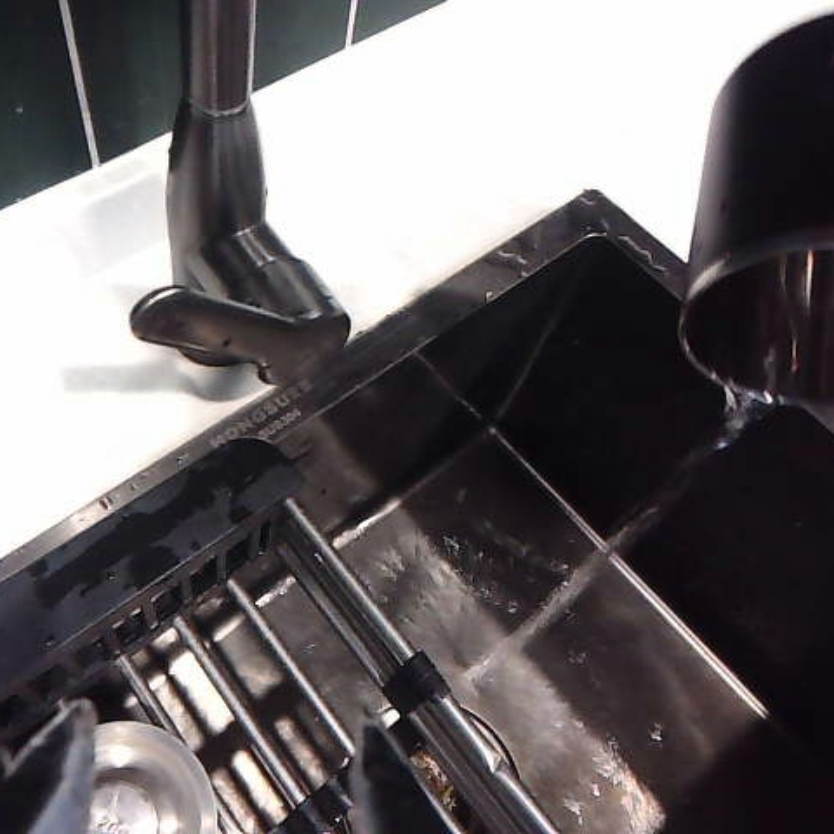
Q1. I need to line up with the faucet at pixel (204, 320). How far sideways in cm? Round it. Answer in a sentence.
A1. The side-to-side move that centers the gripper on the faucet at pixel (204, 320) is 2 centimeters to the left.

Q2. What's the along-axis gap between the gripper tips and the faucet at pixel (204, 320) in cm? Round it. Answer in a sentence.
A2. In the pointing direction, the distance still to close between the jaws and the faucet at pixel (204, 320) is 17 centimeters.

